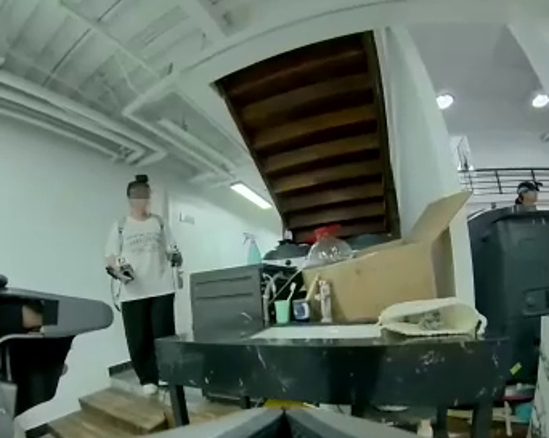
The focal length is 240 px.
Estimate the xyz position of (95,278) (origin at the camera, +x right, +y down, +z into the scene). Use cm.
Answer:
(-172.3, 47.4, 198.8)

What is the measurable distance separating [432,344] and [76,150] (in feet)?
9.74

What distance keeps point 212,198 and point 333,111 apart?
237.6cm

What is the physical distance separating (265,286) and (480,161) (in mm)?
7027

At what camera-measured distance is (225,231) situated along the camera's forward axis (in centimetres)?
405.0

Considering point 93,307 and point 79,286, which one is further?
point 79,286

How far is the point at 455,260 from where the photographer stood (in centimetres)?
98.5

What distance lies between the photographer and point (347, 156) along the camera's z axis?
2.42 m

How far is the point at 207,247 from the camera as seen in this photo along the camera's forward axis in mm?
3584

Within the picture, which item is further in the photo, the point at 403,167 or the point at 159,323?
the point at 403,167

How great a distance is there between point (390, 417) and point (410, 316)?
738 mm

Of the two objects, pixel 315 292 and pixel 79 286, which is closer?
pixel 315 292

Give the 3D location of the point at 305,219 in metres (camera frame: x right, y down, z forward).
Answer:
(0.391, -0.006, 3.061)

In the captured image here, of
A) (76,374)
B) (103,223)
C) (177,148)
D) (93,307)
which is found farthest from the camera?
(177,148)

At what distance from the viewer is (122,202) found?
2473mm

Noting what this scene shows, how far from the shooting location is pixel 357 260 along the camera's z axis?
3.113 ft

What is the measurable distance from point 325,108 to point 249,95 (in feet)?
2.20

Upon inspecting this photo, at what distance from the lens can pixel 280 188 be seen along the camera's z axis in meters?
2.74

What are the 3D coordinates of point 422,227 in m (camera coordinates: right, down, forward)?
(0.741, 0.010, 1.110)

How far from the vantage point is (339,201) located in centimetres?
270.7

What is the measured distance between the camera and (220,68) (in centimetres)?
178.9

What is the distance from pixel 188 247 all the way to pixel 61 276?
66.24 inches

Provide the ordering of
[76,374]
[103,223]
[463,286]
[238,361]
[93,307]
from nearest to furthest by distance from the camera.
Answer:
[93,307], [238,361], [463,286], [76,374], [103,223]
